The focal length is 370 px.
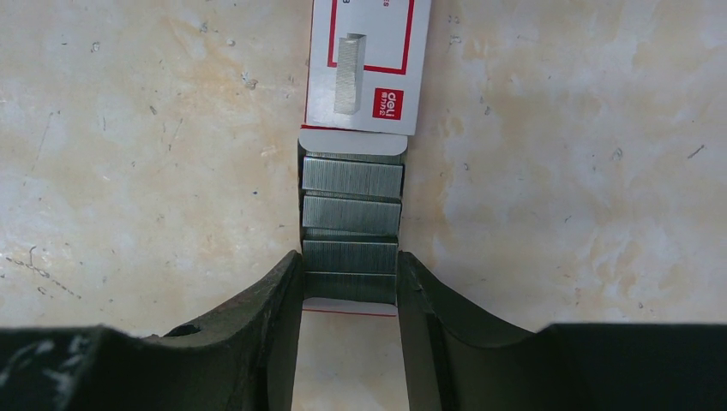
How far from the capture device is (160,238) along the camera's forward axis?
149 millimetres

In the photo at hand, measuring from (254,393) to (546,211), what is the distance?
0.128 metres

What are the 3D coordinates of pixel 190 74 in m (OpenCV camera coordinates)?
(-0.064, -0.049, 0.135)

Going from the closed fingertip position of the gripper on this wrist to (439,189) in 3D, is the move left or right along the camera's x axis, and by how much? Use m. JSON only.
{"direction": "right", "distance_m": 0.034}

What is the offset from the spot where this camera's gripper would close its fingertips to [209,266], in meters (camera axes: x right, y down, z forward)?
(-0.059, 0.004, 0.003)

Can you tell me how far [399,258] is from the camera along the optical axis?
0.133m

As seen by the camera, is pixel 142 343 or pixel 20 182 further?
pixel 20 182

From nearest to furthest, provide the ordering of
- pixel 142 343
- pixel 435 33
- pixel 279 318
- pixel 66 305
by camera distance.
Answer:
1. pixel 142 343
2. pixel 279 318
3. pixel 435 33
4. pixel 66 305

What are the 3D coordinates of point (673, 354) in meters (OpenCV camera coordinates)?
(0.027, 0.013, 0.032)

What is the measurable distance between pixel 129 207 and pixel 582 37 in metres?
0.184

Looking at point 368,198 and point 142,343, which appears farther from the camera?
point 368,198

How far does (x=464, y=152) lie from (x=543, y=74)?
40 mm

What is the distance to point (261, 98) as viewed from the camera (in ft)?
0.451

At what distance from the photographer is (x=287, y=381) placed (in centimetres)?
9.9

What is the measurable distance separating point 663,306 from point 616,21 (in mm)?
120

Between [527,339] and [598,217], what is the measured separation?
135 mm

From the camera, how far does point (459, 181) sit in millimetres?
145

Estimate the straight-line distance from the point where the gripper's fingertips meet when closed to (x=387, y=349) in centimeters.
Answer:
4.6

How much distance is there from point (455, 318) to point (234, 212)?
0.100 meters

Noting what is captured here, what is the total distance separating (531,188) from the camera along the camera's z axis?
14.6 centimetres

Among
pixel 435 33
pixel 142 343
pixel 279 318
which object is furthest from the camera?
pixel 435 33

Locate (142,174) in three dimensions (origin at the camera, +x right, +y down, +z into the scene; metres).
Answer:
(-0.086, -0.013, 0.143)

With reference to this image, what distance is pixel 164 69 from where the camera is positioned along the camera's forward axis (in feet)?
0.441

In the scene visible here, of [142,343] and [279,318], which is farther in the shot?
[279,318]

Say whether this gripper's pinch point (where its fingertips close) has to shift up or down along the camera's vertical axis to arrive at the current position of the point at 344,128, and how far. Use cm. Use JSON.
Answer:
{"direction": "up", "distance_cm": 4.8}

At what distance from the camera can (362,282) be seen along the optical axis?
139 mm

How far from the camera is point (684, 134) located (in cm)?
14.2
